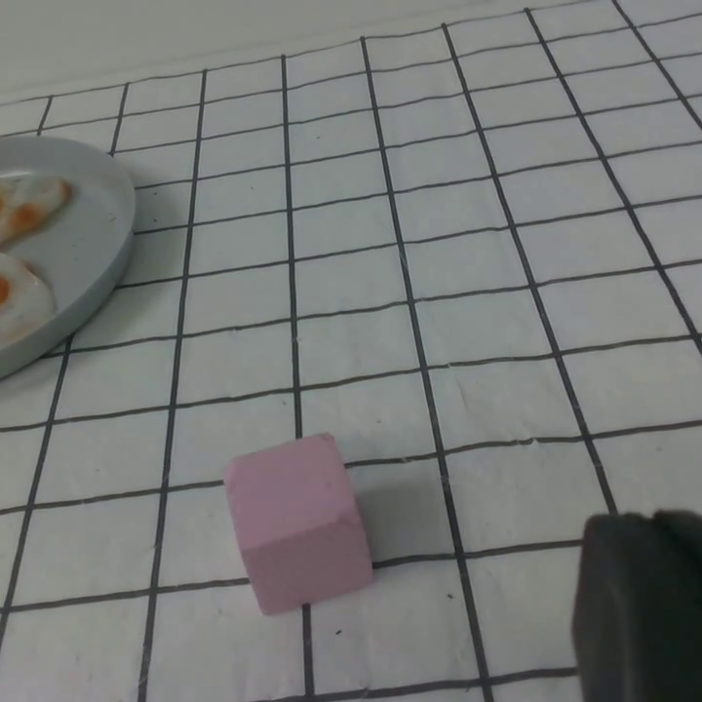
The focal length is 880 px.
What width must the gripper clear to close on the pink cube at (288,486)?
[A] 281 millimetres
[B] 34 millimetres
[C] 68 millimetres
[D] 139 millimetres
=> [B]
From this vantage point, how far off is the pink cube at (288,486)?
[A] 349 millimetres
[B] 178 millimetres
[C] 488 millimetres
[D] 249 millimetres
=> [D]
